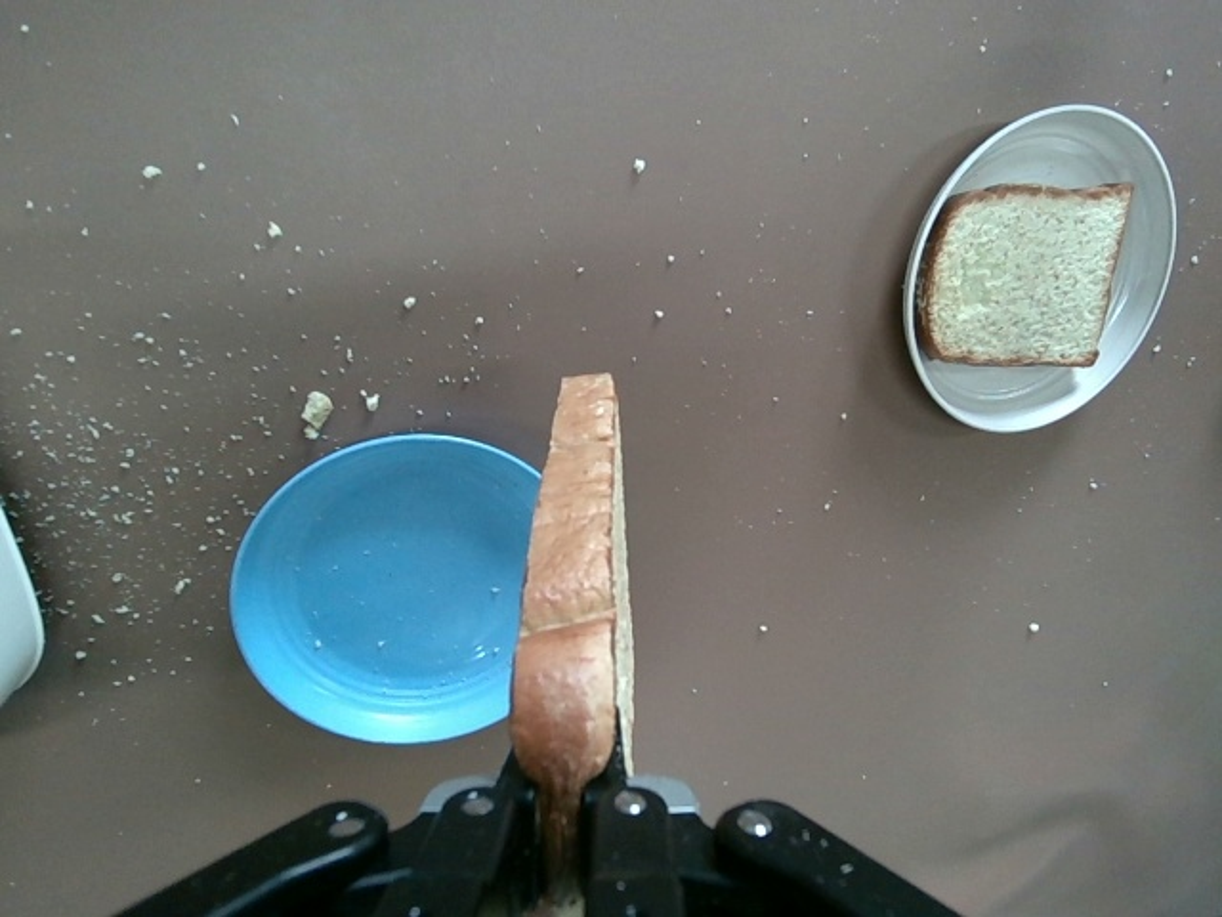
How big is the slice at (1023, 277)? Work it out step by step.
True size ≈ 10.8 cm
Opposite edges: (1022, 363), (1026, 185)
Size in the image = √((1026 − 1022)² + (363 − 185)²) = 178 px
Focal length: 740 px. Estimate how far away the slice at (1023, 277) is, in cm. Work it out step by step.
Depth = focal length × true size ÷ size in the image = 740 × 10.8 ÷ 178 = 44.9 cm
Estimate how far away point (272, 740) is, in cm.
44.9
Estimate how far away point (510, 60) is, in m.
0.36
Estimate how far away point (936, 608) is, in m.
0.56
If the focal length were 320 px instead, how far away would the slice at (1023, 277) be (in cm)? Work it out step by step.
Depth = focal length × true size ÷ size in the image = 320 × 10.8 ÷ 178 = 19.4 cm
